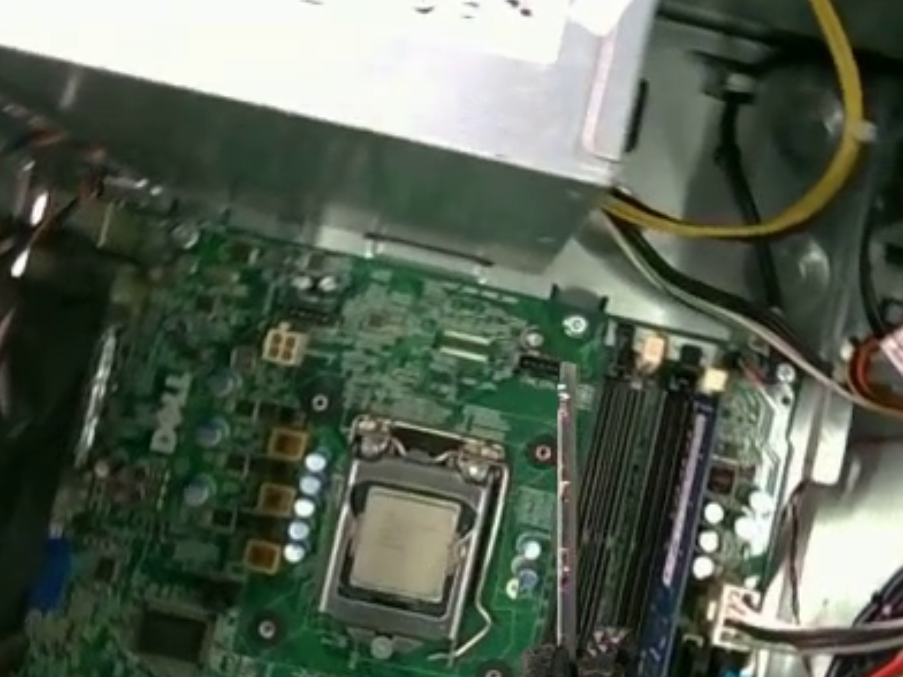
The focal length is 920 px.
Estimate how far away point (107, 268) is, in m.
0.274
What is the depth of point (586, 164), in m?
0.165
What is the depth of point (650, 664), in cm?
28.6
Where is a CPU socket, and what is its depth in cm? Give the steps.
Location: (425, 491)
Edges: (396, 633), (434, 432)
Apparent size = sqrt((434 - 396)**2 + (633 - 432)**2) = 205 px
Real size ~ 6.6 cm
Depth = focal length * real size / apparent size = 920 * 6.6 / 205 = 29.6 cm
